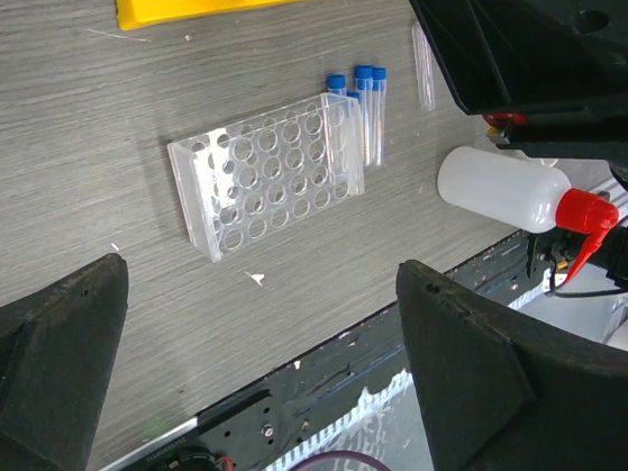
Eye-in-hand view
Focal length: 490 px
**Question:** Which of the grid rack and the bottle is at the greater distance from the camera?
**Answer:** the bottle

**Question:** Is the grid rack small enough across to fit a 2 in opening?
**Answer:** no

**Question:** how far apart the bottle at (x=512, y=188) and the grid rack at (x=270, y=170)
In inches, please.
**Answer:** approx. 8.6 in

